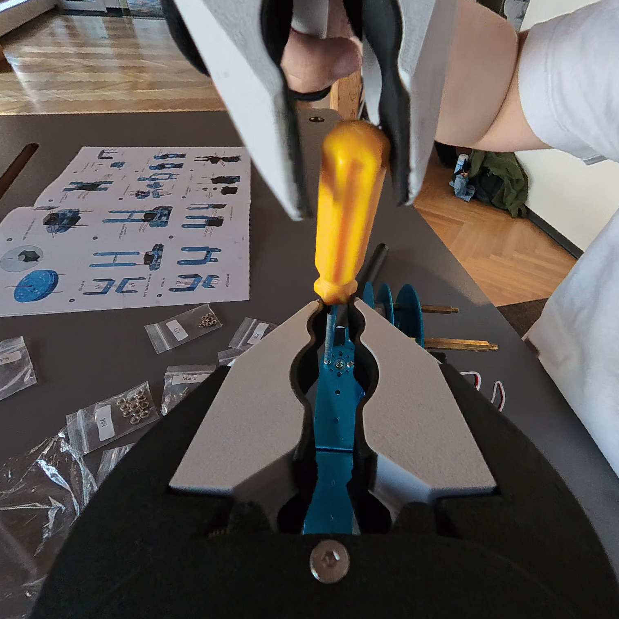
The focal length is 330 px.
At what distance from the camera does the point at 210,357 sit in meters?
0.315

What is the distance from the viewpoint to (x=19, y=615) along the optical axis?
0.186 metres

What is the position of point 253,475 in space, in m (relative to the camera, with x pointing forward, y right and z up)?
(0.065, -0.011, -0.034)

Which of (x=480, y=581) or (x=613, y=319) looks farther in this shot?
(x=613, y=319)

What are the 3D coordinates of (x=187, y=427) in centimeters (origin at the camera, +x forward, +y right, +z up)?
(7.8, -2.8, -2.8)

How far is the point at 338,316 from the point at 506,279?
2.310 metres

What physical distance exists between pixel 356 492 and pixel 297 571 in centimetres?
13.6

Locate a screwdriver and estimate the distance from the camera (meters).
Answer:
[349,211], 0.091 meters

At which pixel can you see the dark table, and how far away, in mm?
(75, 131), 696 mm

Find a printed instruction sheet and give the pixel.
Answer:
(125, 228)

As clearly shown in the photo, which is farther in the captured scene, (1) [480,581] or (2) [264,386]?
(2) [264,386]

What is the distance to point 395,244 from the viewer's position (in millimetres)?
443

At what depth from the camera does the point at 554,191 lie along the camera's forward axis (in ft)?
7.619

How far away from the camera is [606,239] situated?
26.2cm

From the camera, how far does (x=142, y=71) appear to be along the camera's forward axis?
5.227 m

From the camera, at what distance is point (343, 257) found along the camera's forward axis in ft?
0.354

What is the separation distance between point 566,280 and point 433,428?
325mm

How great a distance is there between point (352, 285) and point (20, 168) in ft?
2.247

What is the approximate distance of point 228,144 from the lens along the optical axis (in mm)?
665

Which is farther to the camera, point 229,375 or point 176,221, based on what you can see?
point 176,221

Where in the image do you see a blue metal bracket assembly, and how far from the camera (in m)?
[334,407], 0.196 m
